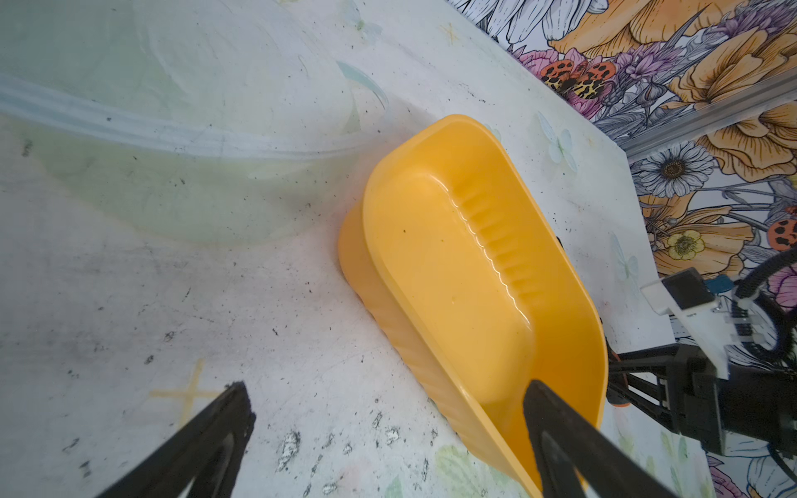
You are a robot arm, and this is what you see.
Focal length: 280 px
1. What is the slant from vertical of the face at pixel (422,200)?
87 degrees
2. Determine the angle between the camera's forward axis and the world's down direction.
37 degrees
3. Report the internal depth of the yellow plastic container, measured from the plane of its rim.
63 millimetres
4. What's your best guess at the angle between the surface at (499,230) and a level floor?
83 degrees
